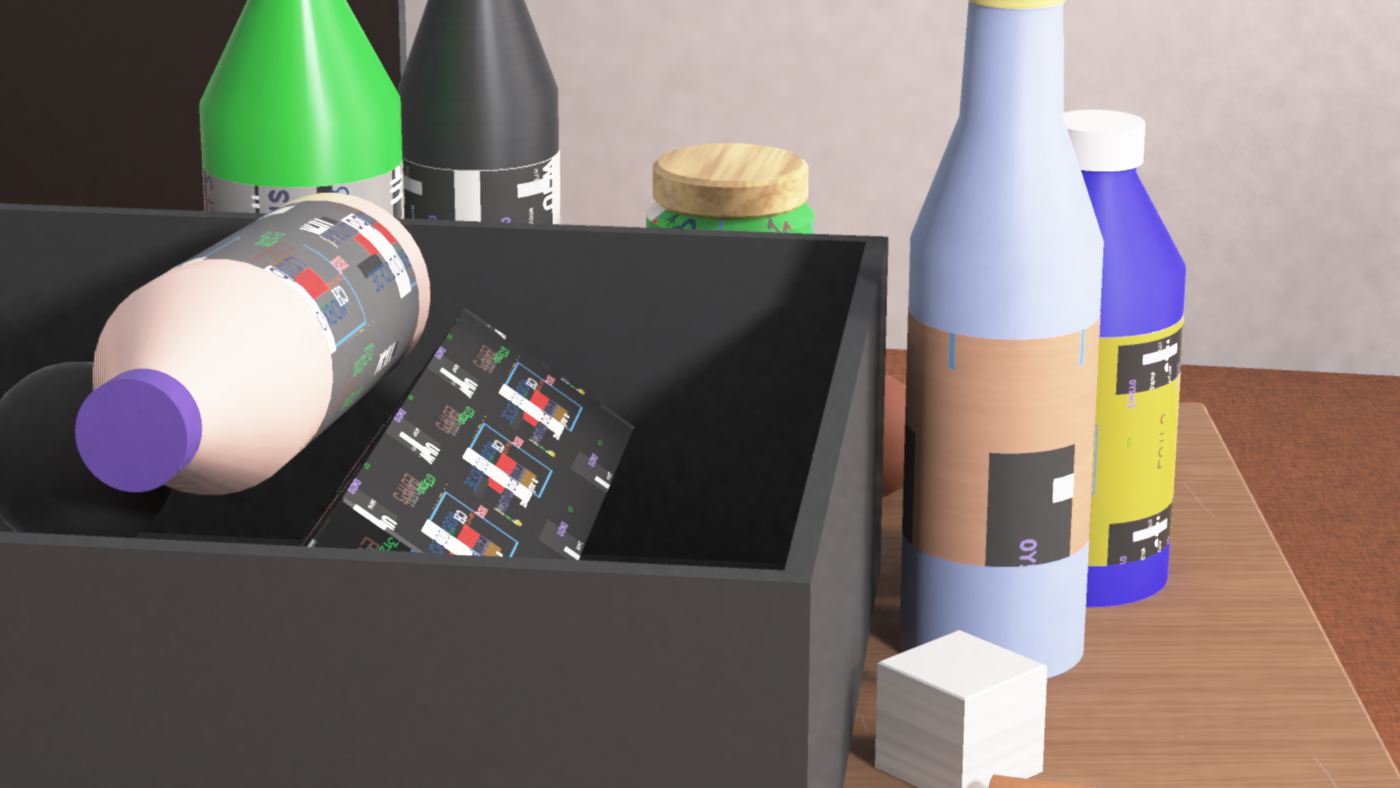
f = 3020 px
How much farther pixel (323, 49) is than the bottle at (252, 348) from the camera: 21.2 cm.
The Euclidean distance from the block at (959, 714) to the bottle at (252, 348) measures 22.8 cm.
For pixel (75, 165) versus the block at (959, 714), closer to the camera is the block at (959, 714).
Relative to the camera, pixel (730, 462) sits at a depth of 103.5 cm.
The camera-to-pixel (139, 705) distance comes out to 76.1 cm.
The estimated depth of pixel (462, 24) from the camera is 109.9 cm.
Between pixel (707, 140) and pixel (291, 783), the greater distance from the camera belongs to pixel (707, 140).
